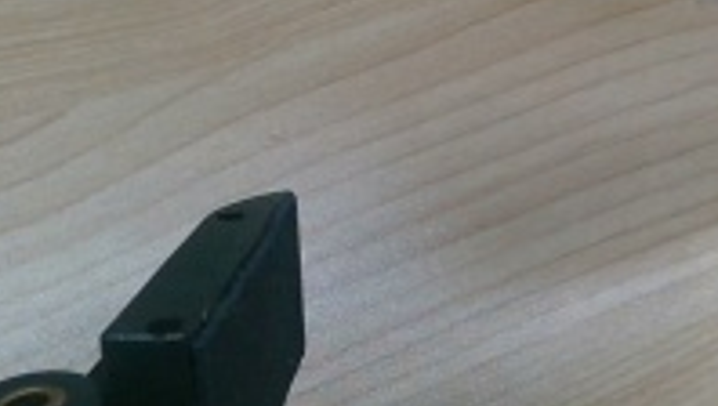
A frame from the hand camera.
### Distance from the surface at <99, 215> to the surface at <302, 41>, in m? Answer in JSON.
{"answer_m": 0.055}

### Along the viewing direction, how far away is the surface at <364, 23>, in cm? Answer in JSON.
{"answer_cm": 17.4}

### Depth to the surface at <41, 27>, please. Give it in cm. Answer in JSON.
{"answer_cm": 17.2}

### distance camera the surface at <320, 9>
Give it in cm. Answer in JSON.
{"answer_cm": 17.6}

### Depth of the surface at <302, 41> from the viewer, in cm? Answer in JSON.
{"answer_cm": 17.2}

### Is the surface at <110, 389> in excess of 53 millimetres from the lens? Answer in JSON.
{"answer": true}

